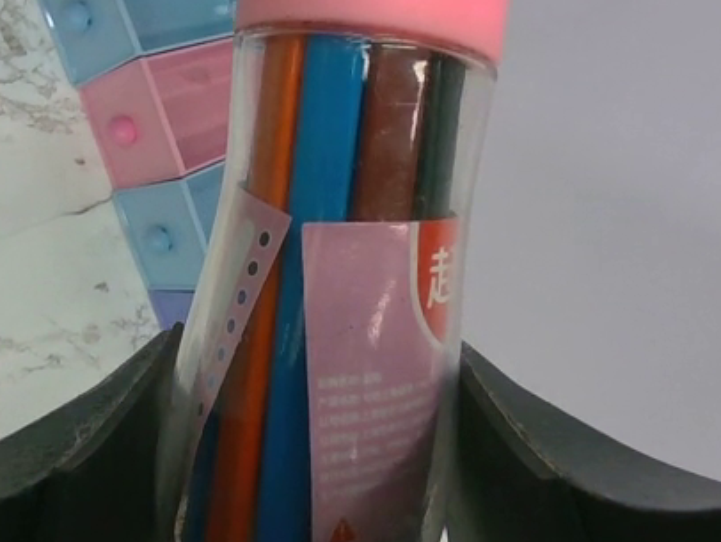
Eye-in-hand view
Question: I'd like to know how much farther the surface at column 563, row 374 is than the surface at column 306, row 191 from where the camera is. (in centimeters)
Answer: 66.1 cm

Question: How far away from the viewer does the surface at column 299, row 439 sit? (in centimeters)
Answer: 9.4 cm

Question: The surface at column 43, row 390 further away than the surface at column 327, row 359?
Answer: yep

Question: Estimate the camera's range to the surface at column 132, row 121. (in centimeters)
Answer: 42.6 cm

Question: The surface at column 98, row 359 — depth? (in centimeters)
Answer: 45.2 cm

